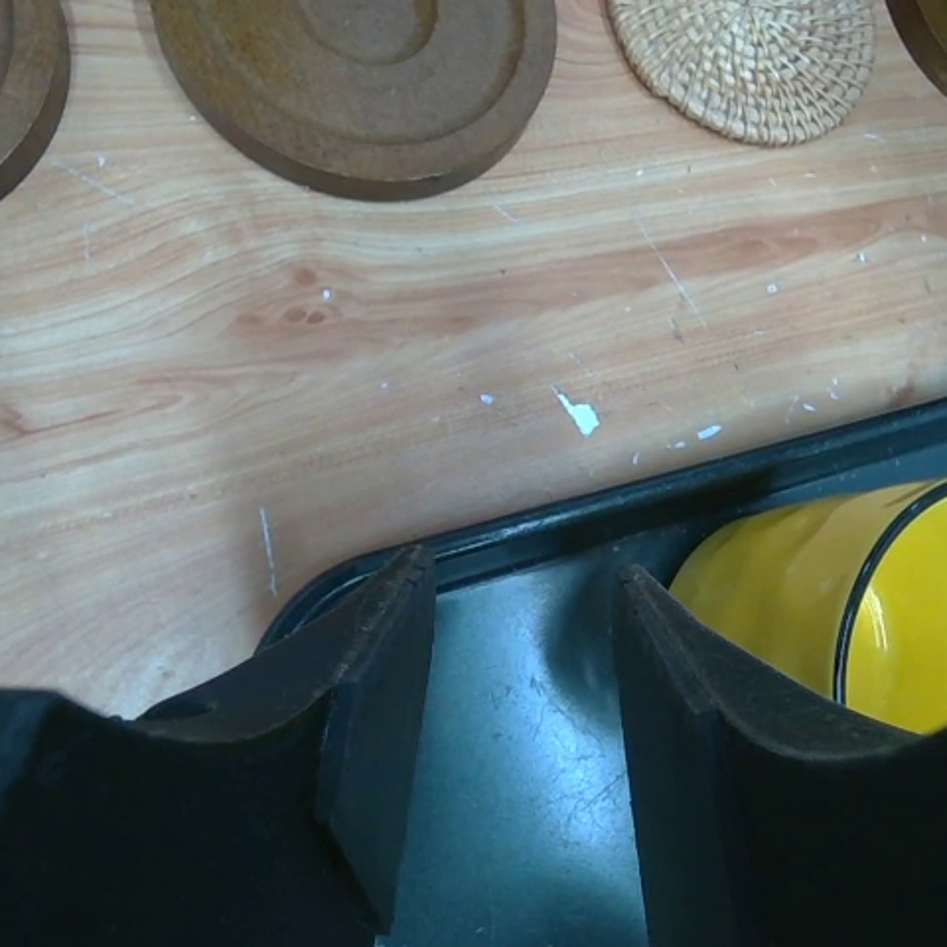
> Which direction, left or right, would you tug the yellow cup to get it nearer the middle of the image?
left
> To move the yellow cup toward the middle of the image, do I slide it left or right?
left
